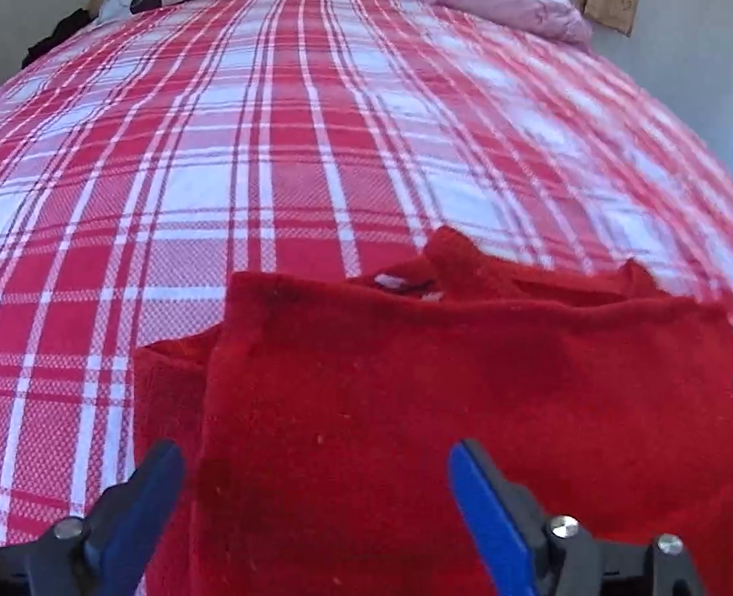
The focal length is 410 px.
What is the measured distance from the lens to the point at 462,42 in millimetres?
586

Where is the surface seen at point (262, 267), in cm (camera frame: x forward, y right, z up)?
(19.4, -5.0, 1.5)

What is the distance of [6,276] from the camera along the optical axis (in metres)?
0.173

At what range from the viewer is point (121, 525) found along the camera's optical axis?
0.204 ft

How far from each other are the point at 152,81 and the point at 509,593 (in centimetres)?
50.8

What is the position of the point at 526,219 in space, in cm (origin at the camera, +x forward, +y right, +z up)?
(25.9, 10.9, 5.5)

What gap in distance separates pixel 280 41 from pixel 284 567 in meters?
0.586

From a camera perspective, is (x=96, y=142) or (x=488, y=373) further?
(x=96, y=142)

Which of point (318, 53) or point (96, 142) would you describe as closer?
point (96, 142)

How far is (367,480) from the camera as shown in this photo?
12.2 cm

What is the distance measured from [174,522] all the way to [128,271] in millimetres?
130

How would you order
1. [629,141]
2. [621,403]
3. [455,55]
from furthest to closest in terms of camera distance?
[455,55] > [629,141] > [621,403]

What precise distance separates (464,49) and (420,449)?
2.062 ft

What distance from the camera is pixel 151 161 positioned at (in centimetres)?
24.4

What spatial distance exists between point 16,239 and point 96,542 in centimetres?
24.1

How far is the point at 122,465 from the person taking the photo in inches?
4.97

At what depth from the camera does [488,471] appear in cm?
9.2

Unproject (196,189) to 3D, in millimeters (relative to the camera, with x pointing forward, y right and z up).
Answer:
(226, -101, 68)

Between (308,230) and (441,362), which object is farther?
(308,230)

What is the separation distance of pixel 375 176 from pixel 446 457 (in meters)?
0.180

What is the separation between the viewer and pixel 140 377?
0.459 ft

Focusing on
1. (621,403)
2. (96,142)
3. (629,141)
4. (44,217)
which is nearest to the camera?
(621,403)

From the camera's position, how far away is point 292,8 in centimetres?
64.8
